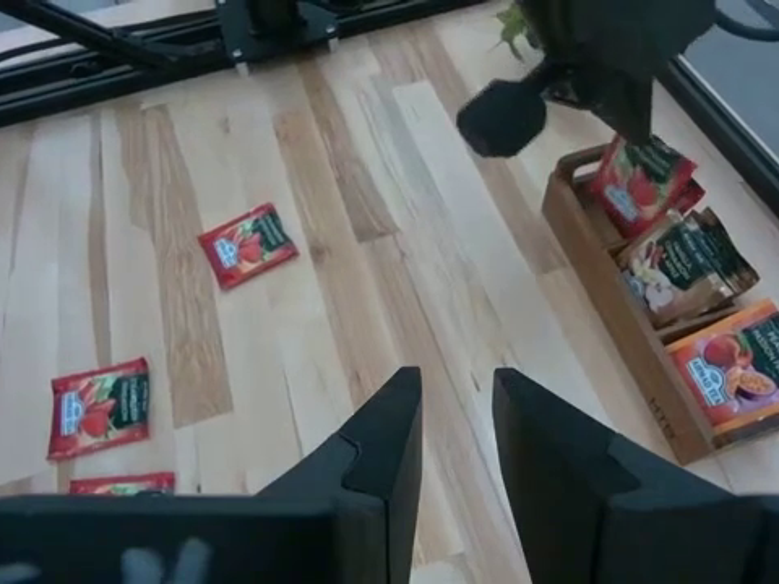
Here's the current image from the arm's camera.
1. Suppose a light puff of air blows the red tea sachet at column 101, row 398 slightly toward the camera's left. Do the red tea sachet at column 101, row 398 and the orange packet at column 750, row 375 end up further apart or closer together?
further apart
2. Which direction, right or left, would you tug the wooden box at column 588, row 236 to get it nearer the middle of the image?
left
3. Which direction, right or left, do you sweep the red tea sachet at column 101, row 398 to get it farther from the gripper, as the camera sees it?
left
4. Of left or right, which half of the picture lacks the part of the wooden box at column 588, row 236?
left
